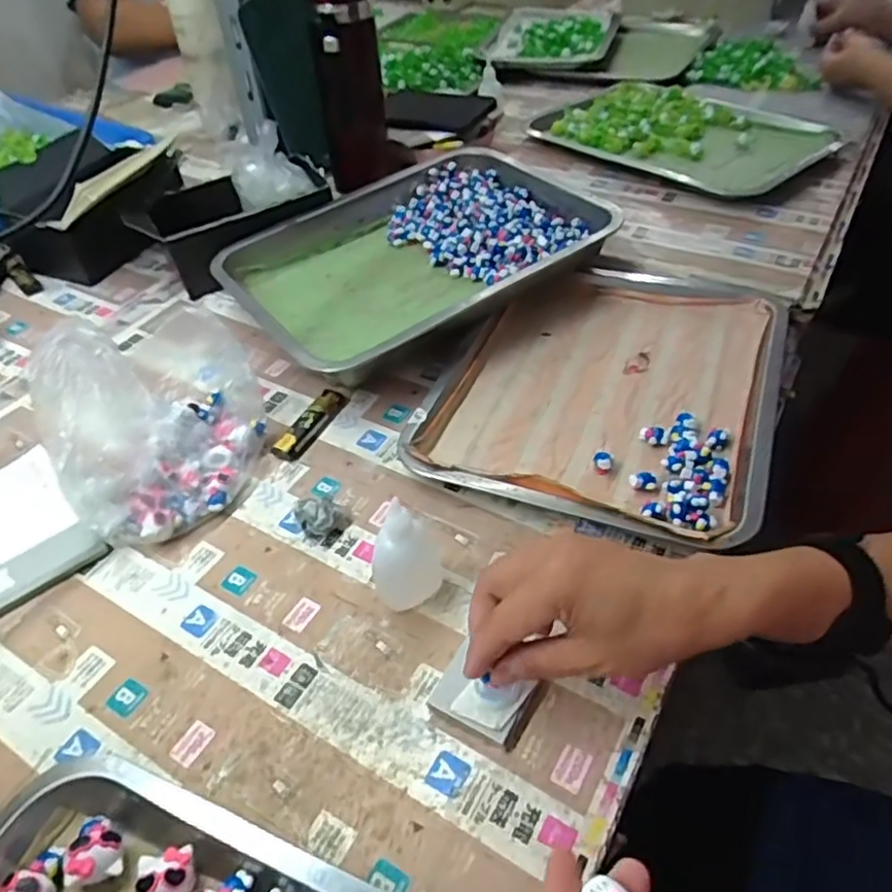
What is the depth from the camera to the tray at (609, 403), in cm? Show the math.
Opposite edges: (399, 435), (773, 435)
True size across the line of sight ≈ 31.4 cm
Size in the image = 773 - 399 = 374 px
Focal length ≈ 680 px
Distance = focal length × true size / size in the image = 680 × 31.4 / 374 = 57.1 cm
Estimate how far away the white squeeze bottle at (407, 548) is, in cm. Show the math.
Opposite edges: (395, 499), (395, 611)
True size across the line of sight ≈ 7.1 cm
Size in the image = 611 - 499 = 112 px
Distance = focal length × true size / size in the image = 680 × 7.1 / 112 = 43.1 cm
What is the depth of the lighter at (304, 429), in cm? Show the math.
Opposite edges: (341, 392), (279, 458)
True size across the line of sight ≈ 7.5 cm
Size in the image = √((341 - 279)² + (458 - 392)²) = 91 px
Distance = focal length × true size / size in the image = 680 × 7.5 / 91 = 56.0 cm
